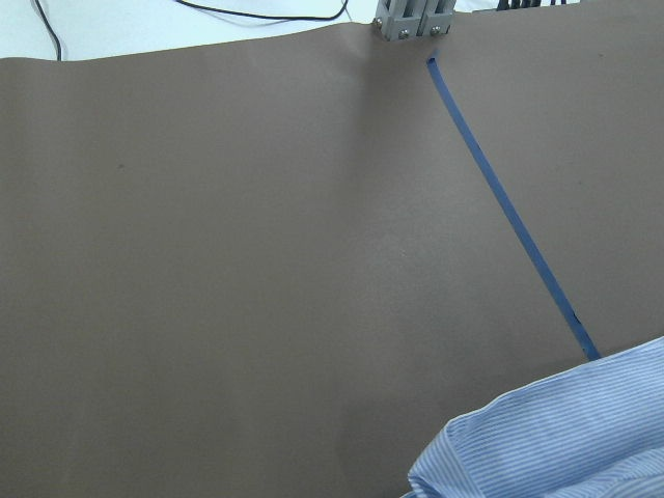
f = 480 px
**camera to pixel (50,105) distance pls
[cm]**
Approx. 37.7 centimeters

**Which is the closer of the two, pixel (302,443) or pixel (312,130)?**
Pixel (302,443)

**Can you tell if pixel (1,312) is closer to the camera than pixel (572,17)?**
Yes

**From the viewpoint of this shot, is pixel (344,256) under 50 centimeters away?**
Yes

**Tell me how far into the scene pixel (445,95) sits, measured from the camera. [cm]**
Approx. 43.0 centimeters

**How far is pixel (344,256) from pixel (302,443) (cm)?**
Approx. 12.7 centimeters

